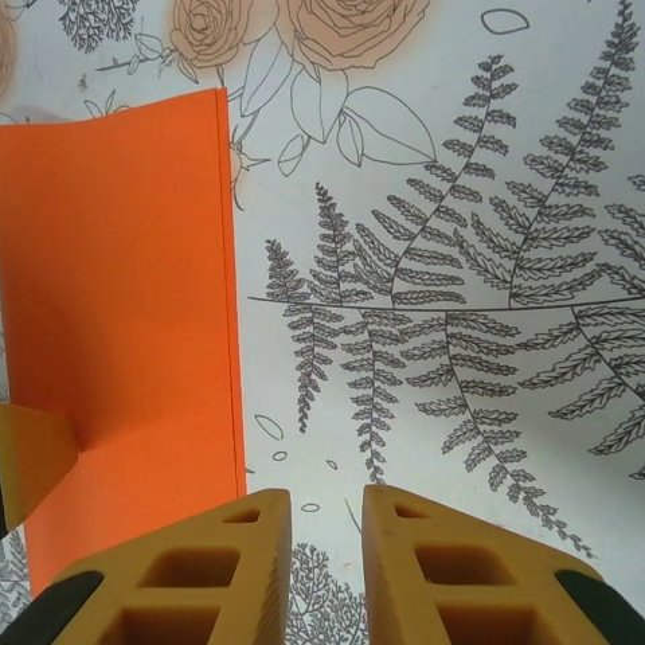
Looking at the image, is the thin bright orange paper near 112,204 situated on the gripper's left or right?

Left.

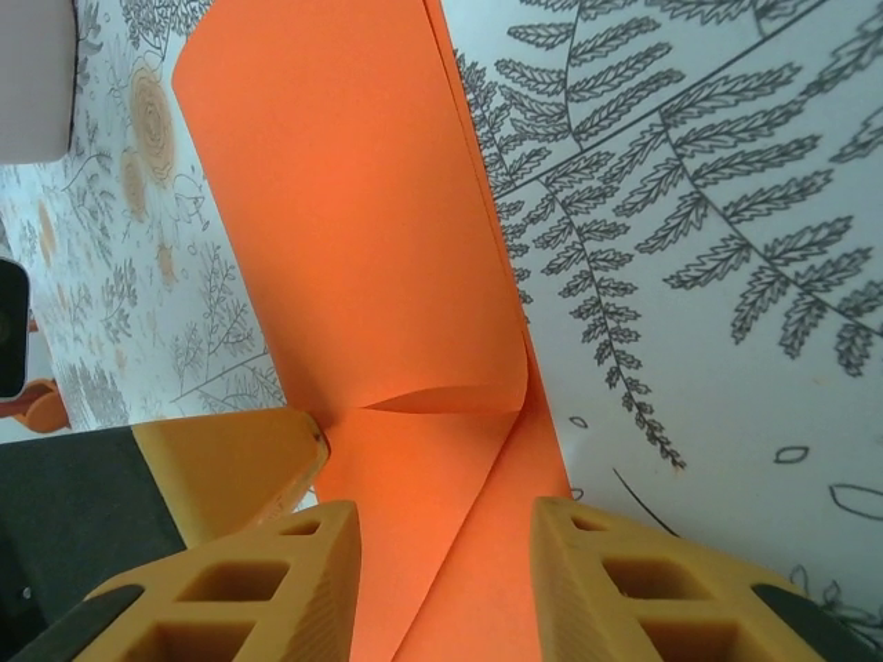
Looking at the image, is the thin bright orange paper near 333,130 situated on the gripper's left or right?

Left.

